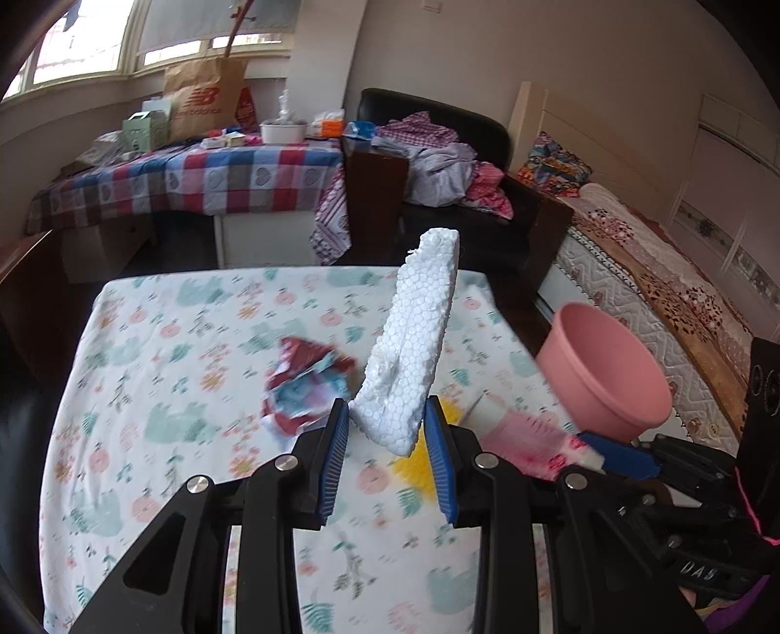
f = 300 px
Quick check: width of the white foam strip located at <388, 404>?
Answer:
around 2.5 cm
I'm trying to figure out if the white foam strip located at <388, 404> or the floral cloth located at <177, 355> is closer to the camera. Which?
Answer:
the white foam strip
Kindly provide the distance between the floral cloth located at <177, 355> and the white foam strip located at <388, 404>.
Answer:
around 22.2 cm
